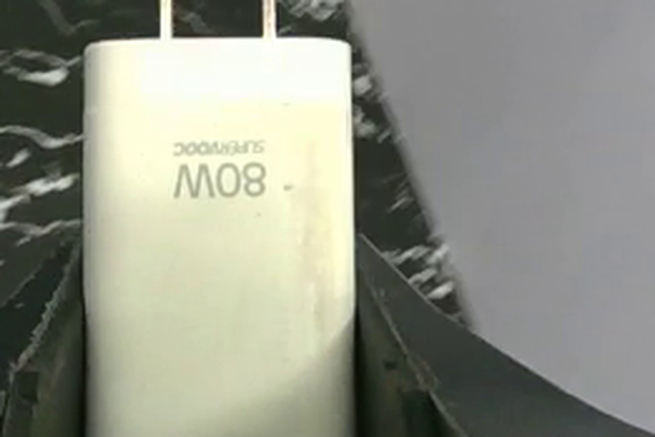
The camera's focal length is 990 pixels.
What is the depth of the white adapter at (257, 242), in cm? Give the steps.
Physical size ~ 3.0 cm
Opposite edges: (84, 242), (352, 242)
Size in the image = 352 - 84 = 268 px
Distance from the camera = focal length * physical size / size in the image = 990 * 3.0 / 268 = 11.1 cm
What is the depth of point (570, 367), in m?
0.72
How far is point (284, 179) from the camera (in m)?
0.11
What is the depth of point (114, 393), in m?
0.11
